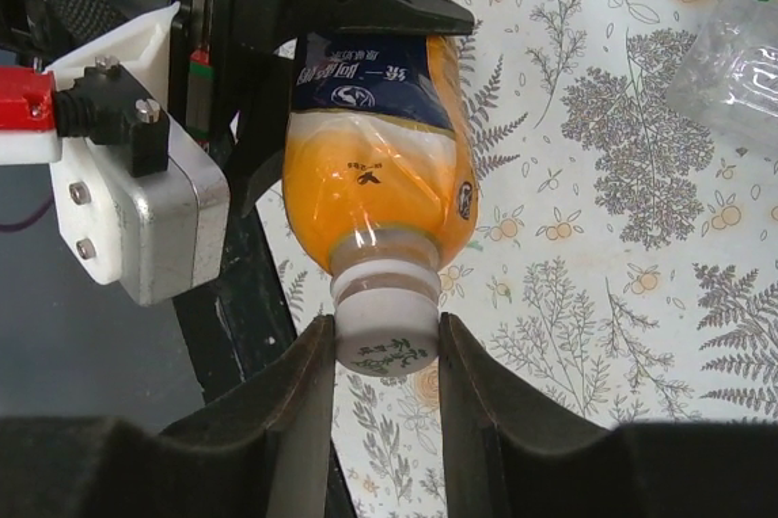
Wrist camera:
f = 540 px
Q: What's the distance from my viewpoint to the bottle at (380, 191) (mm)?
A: 153 millimeters from the camera.
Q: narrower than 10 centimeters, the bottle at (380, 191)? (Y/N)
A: Y
